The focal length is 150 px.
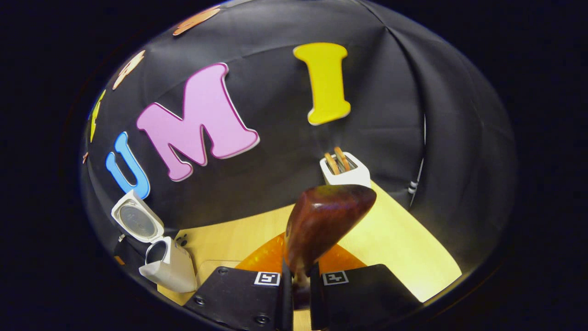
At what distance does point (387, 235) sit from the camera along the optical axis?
0.310 m

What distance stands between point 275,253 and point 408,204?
2.496 feet

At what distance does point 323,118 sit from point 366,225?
0.395m

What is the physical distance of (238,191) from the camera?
0.519 m

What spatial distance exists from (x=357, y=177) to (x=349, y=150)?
0.627 ft

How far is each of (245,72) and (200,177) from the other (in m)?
0.398

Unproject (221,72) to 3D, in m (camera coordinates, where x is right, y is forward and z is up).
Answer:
(-0.185, 0.262, 0.281)

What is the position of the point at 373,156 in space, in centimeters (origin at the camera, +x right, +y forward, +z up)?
(31.1, 52.1, 5.9)

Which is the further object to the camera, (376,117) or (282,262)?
(376,117)

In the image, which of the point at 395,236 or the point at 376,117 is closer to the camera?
the point at 395,236

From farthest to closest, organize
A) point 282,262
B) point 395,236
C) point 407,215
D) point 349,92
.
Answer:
1. point 349,92
2. point 407,215
3. point 395,236
4. point 282,262

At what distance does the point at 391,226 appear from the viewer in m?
0.328

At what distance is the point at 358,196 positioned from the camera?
6.1 centimetres

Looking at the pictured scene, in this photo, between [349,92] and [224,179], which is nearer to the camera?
[349,92]

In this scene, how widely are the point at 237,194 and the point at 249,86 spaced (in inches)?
16.63

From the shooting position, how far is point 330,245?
0.061 m

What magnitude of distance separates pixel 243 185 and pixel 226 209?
0.179m

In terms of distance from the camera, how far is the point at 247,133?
1.242ft

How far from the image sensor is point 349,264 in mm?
77

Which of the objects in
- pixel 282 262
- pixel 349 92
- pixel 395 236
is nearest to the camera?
pixel 282 262

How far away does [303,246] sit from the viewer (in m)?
0.062

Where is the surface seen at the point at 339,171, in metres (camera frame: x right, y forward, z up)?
(0.138, 0.440, -0.005)

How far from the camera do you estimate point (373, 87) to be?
37.0 centimetres
